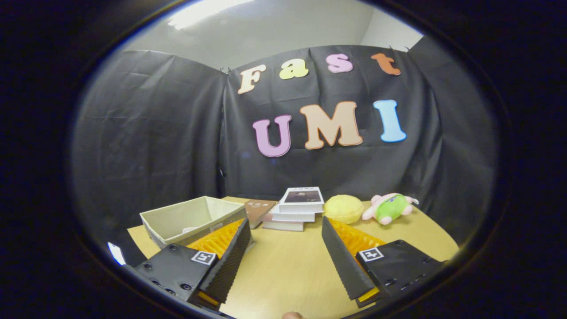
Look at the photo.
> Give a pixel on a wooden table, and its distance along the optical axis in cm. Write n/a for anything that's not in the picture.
column 287, row 270, 27.1 cm
